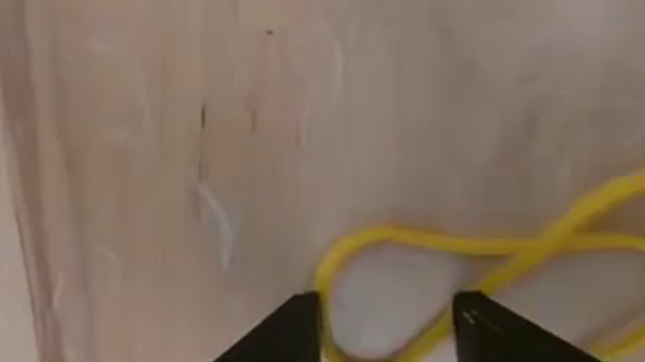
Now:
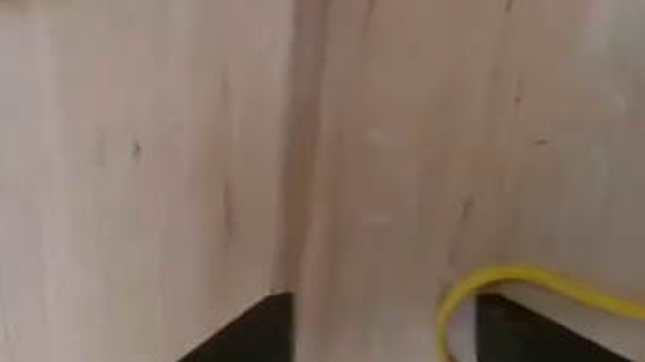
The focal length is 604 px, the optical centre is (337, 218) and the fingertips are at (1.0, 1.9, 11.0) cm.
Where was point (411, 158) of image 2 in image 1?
[134, 66]
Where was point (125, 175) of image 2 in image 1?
out of view
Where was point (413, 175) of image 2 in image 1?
[141, 85]
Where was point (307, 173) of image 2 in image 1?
[28, 94]
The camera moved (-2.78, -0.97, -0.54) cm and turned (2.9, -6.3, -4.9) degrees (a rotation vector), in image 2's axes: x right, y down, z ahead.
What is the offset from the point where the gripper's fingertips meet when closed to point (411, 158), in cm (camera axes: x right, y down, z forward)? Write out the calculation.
Same point in image 1: (134, 66)
Lens distortion: small
Corrected for the turn = (134, 66) rotated by (-2.9, 6.3, 4.9) degrees = (219, 89)
Shift in x = 219 − 411 = -192 px
Pixels from centre = 219 − 337 = -118 px
Depth = (focal length × move right − pixels from centre × move ahead) / shift = (604 × (-2.78) − (-118) × (-0.54)) / (-192) = (-1679.12 − 63.72) / (-192) = -1742.84 / (-192) = 9.1 cm
Right of the camera = (x − centre x) × depth / focal length = (411 − 337) × 9.1 / 604 = 1.1 cm
Down from the camera = (y − centre y) × depth / focal length = (158 − 218) × 9.1 / 604 = -0.9 cm
Offset = (right, down, depth) − fingertips = (1.1, -0.9, 9.1) − (1.0, 1.9, 11.0) = (0.1, -2.8, -1.9) cm
Between the fingers? no
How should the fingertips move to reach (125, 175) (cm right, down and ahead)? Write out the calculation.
Same point in image 1: out of view, so can't triangulate
Depth ≈ 9.9 cm
Right of the camera = (x − centre x) × depth / focal length = (125 − 337) × 9.9 / 604 = -3.5 cm
Down from the camera = (y − centre y) × depth / focal length = (175 − 218) × 9.9 / 604 = -0.7 cm
Offset = (right, down, depth) − fingertips = (-3.5, -0.7, 9.9) − (1.0, 1.9, 11.0) = (-4.5, -2.6, -1.1) cm
Between the fingers? no
